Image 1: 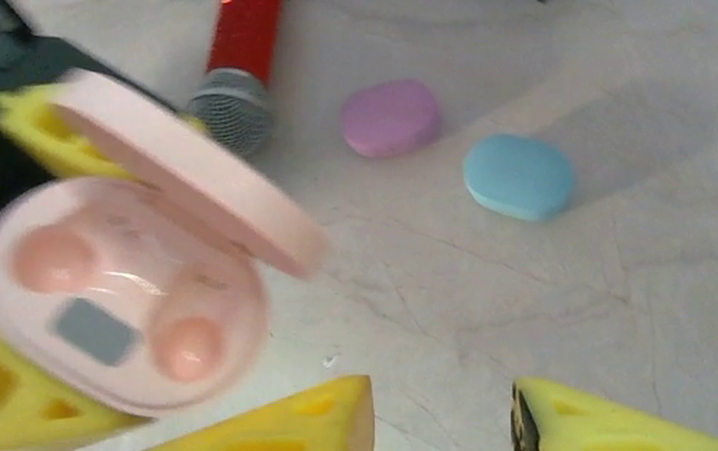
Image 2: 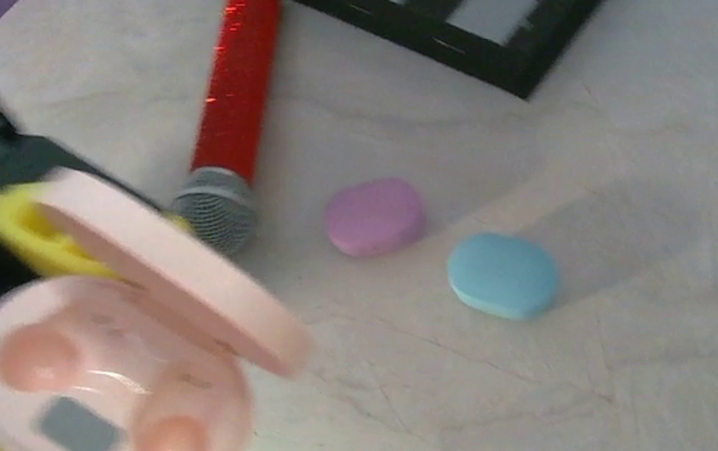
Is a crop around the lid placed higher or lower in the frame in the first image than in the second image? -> higher
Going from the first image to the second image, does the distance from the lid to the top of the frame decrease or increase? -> increase
